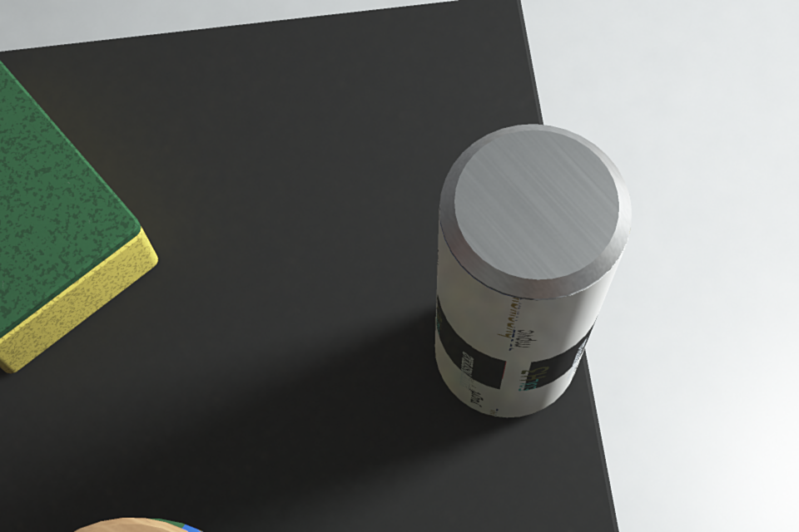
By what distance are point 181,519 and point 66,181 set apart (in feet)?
0.426

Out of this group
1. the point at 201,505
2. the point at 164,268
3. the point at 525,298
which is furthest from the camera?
the point at 164,268

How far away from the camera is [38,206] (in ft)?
1.453

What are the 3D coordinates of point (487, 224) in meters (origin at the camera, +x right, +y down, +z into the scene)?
(0.024, -0.011, 0.332)

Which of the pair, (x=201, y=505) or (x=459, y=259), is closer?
(x=459, y=259)

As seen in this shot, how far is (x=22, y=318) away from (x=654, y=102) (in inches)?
41.36

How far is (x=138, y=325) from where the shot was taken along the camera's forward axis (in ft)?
1.525

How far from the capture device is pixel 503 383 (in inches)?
15.92

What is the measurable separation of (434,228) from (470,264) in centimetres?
14.8

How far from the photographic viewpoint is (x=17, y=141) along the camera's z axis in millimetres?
453

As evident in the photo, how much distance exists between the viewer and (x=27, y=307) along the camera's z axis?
1.406 ft

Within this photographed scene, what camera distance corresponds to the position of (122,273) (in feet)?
1.502

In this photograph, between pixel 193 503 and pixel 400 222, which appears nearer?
pixel 193 503

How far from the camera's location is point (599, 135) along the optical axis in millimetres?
1358

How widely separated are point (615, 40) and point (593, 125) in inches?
4.54

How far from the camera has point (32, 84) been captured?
19.87 inches

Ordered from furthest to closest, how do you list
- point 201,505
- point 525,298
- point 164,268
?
point 164,268 > point 201,505 > point 525,298

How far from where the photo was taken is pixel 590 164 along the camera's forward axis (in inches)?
13.30

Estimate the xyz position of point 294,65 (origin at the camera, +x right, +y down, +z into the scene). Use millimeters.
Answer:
(-44, -83, 506)

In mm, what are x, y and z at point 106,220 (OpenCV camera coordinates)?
(-106, -16, 440)

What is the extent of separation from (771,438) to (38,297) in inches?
37.64

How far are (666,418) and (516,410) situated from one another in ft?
2.758
